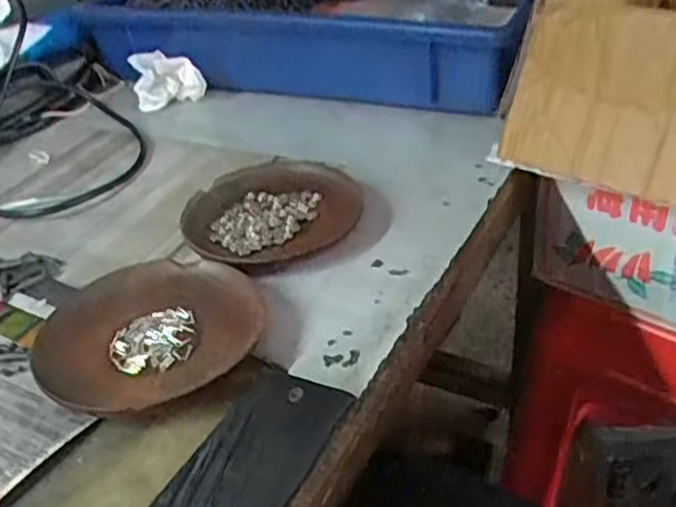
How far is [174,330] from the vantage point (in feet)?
1.23

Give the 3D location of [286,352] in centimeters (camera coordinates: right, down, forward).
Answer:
(-2.7, 5.2, 36.6)

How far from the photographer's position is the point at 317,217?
1.482ft

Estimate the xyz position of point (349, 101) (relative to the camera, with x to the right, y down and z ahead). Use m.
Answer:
(0.010, -0.133, 0.618)

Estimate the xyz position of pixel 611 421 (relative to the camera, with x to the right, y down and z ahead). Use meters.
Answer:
(0.236, 0.145, 0.595)

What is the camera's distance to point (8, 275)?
0.44 metres

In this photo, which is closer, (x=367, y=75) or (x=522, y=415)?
(x=367, y=75)

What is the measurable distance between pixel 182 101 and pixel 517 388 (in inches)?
15.93

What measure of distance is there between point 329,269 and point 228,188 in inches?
4.30

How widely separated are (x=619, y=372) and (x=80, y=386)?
0.43m

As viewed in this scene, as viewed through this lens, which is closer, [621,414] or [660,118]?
[660,118]

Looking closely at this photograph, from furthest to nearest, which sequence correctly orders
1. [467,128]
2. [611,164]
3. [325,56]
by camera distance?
1. [325,56]
2. [467,128]
3. [611,164]

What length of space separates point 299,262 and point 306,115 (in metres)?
0.22

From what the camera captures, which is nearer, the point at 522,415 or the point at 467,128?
the point at 467,128

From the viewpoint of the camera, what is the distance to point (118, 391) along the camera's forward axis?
337 mm

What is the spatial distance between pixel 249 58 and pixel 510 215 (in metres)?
0.29

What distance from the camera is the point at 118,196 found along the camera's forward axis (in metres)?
0.51

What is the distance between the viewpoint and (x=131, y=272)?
408 mm

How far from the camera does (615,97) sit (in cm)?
43.9

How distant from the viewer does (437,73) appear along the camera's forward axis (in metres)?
0.54

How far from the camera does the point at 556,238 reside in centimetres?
55.7

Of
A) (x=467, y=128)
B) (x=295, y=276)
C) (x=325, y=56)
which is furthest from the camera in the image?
(x=325, y=56)

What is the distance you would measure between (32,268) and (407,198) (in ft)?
0.79
